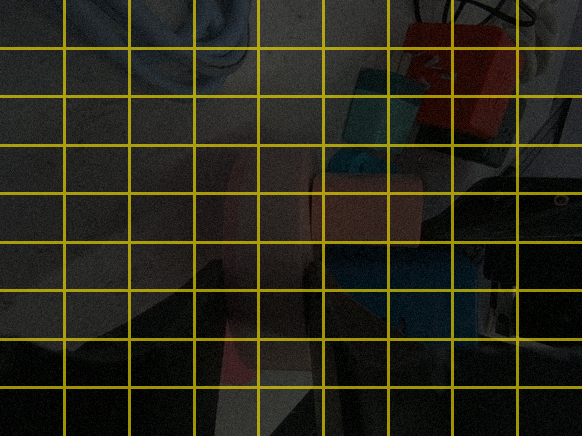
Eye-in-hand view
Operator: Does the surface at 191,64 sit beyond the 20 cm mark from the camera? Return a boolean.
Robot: false
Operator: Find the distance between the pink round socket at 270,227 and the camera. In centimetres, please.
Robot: Looks like 13.5 cm.
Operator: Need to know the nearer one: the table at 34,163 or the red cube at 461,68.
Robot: the table
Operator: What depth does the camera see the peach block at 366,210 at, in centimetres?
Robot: It's about 14.7 cm away.
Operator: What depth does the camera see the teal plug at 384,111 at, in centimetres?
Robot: I'd say 23.1 cm.
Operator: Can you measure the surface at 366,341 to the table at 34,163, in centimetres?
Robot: ~12.3 cm
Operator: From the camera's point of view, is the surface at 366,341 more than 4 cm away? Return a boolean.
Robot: true
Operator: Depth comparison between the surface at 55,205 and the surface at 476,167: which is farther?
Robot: The farther one is the surface at 476,167.
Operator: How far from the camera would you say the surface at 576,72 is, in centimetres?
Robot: 63.4 cm, roughly.
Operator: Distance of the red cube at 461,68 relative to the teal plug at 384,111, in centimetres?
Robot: Roughly 5.5 cm in a straight line.
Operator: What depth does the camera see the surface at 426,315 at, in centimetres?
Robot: The surface at 426,315 sits about 15.6 cm away.
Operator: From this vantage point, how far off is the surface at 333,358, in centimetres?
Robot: 6.8 cm or so.
